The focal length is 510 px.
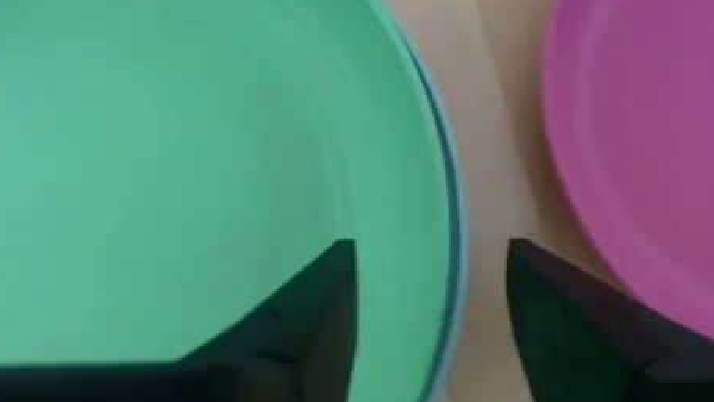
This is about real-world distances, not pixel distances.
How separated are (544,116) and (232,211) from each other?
0.12 m

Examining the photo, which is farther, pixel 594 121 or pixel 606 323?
pixel 594 121

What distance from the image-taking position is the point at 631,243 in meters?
0.18

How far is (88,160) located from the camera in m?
0.20

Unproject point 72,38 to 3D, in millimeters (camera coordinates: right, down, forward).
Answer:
(-110, -63, 199)

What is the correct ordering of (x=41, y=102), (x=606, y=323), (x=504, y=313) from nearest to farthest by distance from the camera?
(x=606, y=323) < (x=504, y=313) < (x=41, y=102)

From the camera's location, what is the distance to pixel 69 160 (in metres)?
0.20

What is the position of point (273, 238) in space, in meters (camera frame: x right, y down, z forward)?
(-0.030, 0.013, 0.185)

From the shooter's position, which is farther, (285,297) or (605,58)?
(605,58)

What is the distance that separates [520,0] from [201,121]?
0.428 ft

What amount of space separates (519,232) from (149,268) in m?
0.14

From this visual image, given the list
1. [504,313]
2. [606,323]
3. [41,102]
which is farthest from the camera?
[41,102]

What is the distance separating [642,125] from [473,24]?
73 mm

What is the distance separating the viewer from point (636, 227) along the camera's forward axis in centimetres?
17.6

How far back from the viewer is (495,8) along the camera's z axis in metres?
0.19

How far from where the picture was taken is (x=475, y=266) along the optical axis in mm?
180

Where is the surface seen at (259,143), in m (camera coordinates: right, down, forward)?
(-0.036, -0.022, 0.191)

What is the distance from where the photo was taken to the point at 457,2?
193 millimetres

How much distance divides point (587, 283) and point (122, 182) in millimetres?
170

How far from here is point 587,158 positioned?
0.18 metres

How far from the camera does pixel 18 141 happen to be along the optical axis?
0.20 meters

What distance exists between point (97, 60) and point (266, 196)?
0.284 feet
